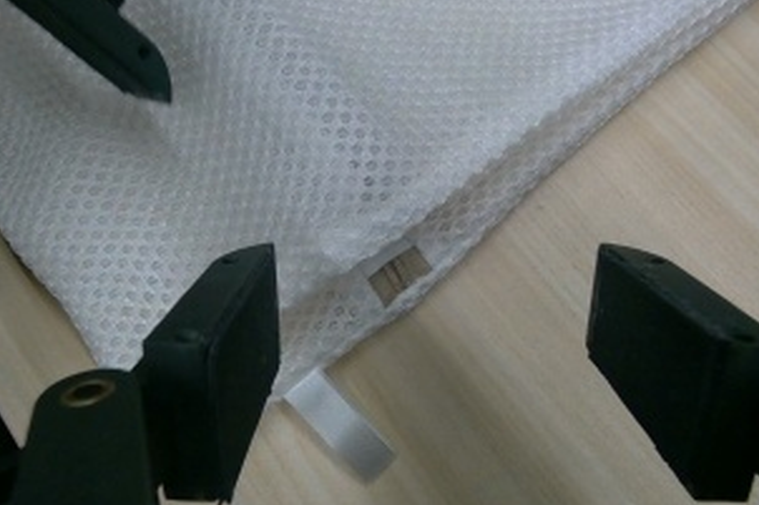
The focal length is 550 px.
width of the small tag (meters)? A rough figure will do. Around 0.01 m
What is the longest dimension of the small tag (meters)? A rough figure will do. Around 0.03 m
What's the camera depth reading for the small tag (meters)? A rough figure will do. Around 0.14 m
